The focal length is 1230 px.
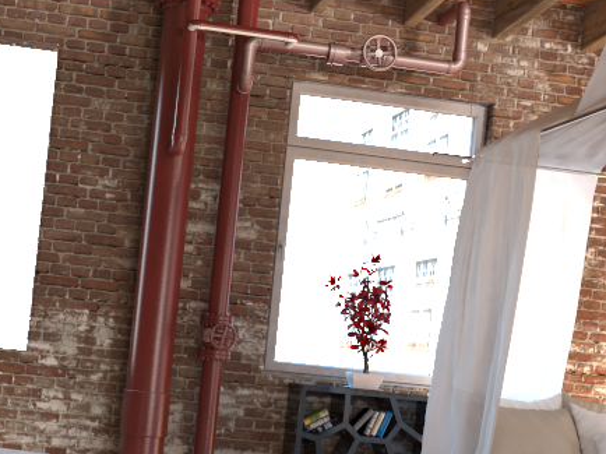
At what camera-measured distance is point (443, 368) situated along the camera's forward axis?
6217 mm

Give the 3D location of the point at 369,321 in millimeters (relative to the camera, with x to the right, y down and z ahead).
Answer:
(398, 575, 7451)

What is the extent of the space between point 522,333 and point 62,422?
105 inches

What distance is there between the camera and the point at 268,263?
24.4 ft

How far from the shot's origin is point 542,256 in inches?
255

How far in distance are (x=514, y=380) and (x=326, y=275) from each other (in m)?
1.63

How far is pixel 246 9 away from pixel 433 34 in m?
1.26

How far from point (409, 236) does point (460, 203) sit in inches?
15.4

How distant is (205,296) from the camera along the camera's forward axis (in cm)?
731

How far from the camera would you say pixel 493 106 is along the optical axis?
25.8 feet

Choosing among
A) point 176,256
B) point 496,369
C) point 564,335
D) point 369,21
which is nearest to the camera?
point 496,369

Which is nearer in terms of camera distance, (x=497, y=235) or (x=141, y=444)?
(x=497, y=235)

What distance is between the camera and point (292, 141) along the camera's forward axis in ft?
24.9

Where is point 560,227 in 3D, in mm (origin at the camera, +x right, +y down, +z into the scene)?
(1322, 7, 6508)

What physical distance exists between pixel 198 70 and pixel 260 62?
512mm

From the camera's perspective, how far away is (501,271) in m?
5.91

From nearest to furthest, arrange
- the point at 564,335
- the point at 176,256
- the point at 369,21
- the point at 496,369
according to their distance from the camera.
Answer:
the point at 496,369 → the point at 564,335 → the point at 176,256 → the point at 369,21

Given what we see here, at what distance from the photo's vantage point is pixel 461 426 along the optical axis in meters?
5.95

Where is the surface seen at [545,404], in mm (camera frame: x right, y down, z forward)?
(1238, 911, 6376)

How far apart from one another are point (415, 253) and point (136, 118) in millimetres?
1927

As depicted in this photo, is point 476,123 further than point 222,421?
Yes

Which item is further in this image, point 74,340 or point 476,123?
point 476,123

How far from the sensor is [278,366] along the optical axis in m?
7.46
